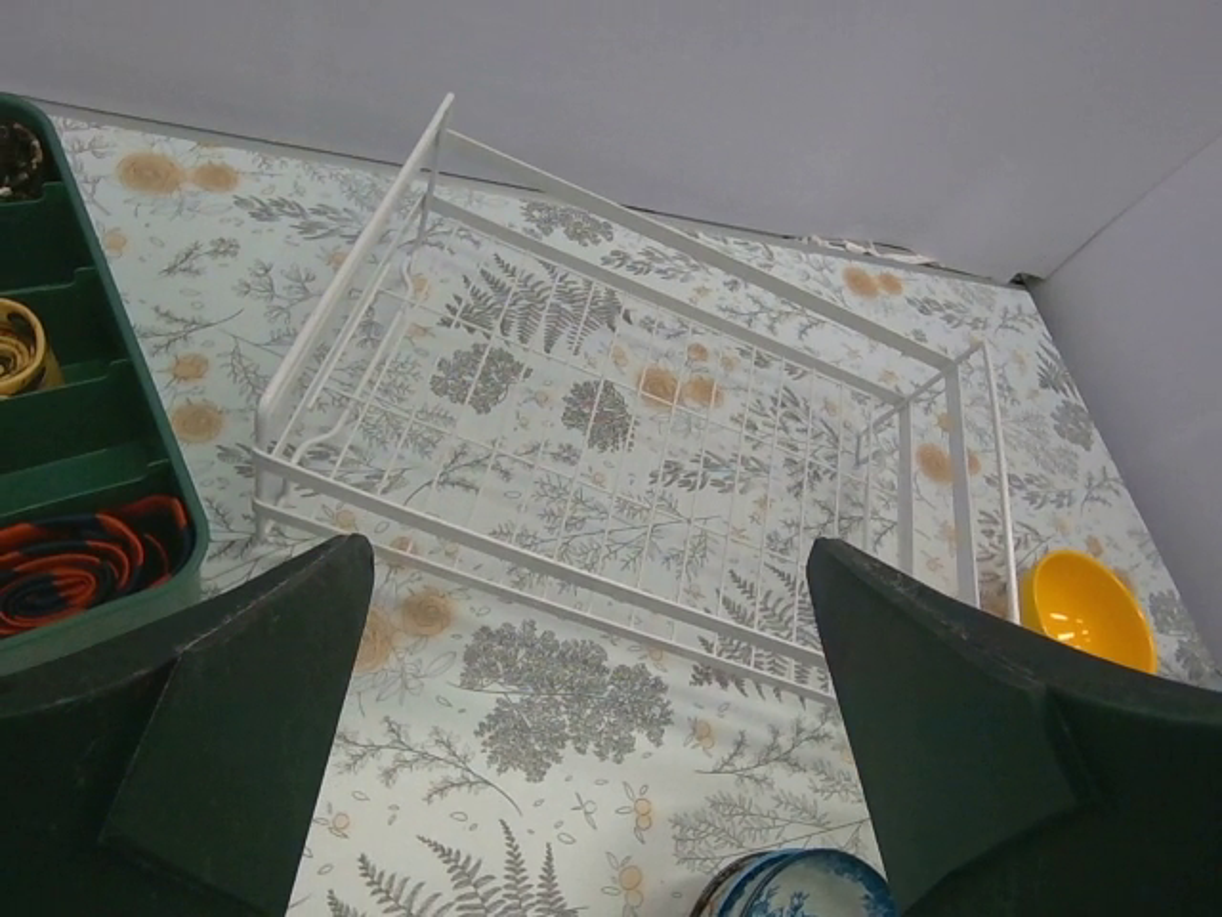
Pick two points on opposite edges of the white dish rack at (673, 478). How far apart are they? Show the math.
True size ≈ 26.5 cm
Edge pixels: (586, 622), (751, 267)
Apparent size = √((751 − 586)² + (622 − 267)²) = 391 px
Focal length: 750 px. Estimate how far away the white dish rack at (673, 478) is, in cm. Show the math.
Distance from the camera = focal length × true size ÷ apparent size = 750 × 26.5 ÷ 391 = 50.8 cm
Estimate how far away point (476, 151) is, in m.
0.479
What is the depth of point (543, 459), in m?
0.509
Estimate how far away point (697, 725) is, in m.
0.458
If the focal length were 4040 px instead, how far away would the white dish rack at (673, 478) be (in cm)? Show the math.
Distance from the camera = focal length × true size ÷ apparent size = 4040 × 26.5 ÷ 391 = 273.8 cm
